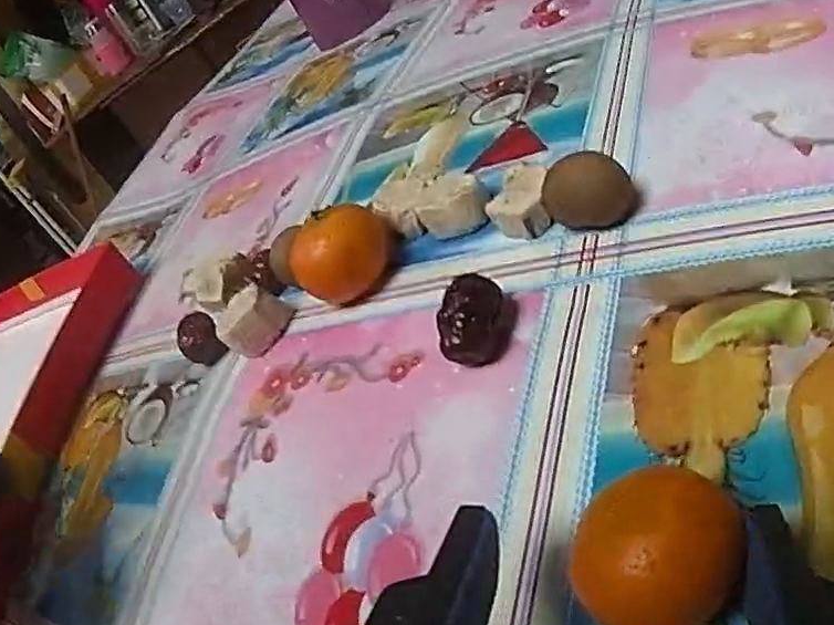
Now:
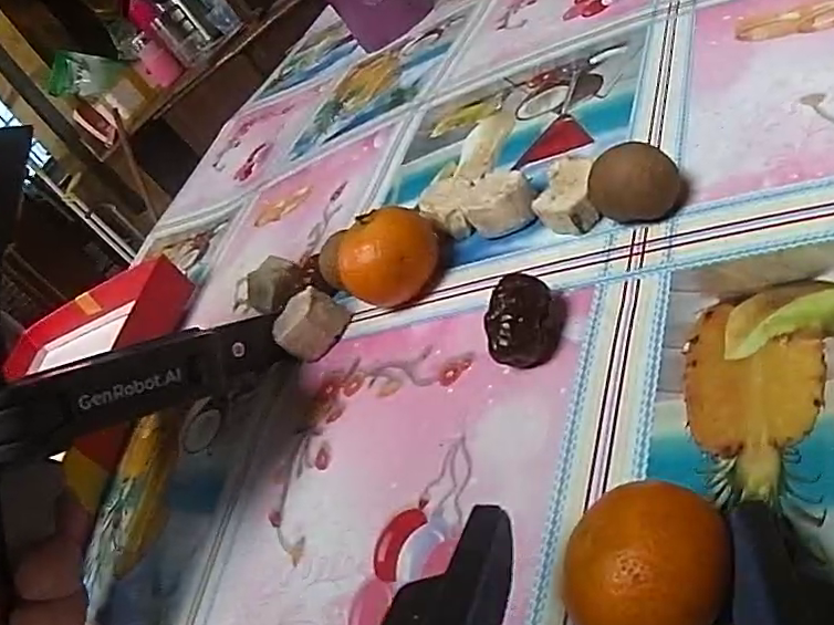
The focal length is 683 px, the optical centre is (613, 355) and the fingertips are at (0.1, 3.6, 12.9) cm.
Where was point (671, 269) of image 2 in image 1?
[621, 275]
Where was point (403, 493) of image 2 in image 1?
[350, 487]
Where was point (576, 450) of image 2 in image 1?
[525, 447]
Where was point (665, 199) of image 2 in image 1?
[617, 208]
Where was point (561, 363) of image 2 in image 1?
[510, 362]
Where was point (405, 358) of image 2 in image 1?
[353, 354]
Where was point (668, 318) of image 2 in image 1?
[617, 321]
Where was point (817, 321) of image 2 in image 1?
[763, 329]
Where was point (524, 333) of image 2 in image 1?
[476, 332]
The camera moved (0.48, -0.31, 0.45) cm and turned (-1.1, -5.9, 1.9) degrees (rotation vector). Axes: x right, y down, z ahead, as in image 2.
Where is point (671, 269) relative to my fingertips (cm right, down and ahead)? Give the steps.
In image 1: (621, 275)
Lens distortion: too large to triangulate
Depth by eye ~ 17.9 cm
Right of the camera = (x - centre x) * depth / focal length = (671 - 613) * 17.9 / 683 = 1.5 cm
Down from the camera = (y - centre y) * depth / focal length = (269 - 355) * 17.9 / 683 = -2.3 cm
Offset = (right, down, depth) - fingertips = (1.5, -2.3, 17.9) - (0.1, 3.6, 12.9) = (1.4, -5.9, 5.0) cm
Would the fingertips close on that exact spot? no
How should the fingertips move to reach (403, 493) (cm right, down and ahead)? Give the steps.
In image 1: (350, 487)
Lens distortion: too large to triangulate
Depth by eye ~ 17.4 cm
Right of the camera ~ -5.6 cm
Down from the camera ~ 3.7 cm
Offset = (right, down, depth) - fingertips = (-5.6, 3.7, 17.4) - (0.1, 3.6, 12.9) = (-5.7, 0.1, 4.5) cm
Would the fingertips close on that exact spot? no
